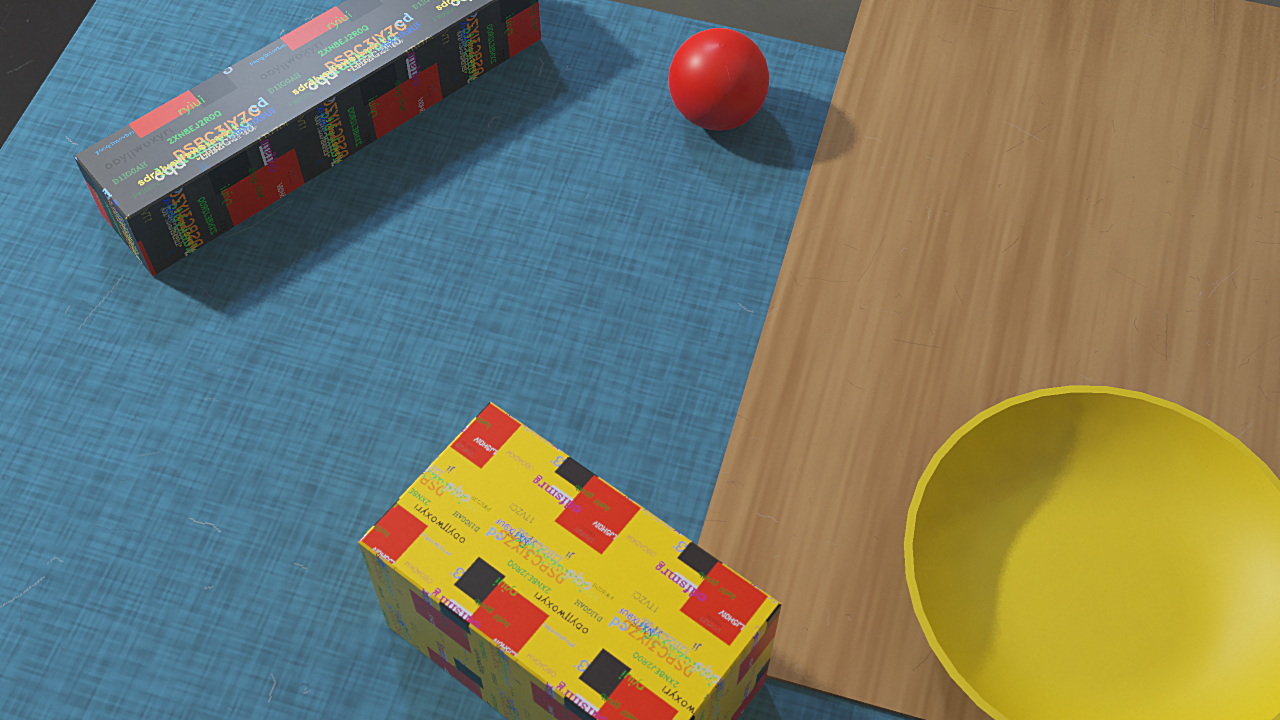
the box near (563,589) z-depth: 499 mm.
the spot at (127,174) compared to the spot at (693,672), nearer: The spot at (693,672).
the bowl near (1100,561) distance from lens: 577 mm.
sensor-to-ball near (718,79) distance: 655 mm.
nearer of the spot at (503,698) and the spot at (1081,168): The spot at (503,698).
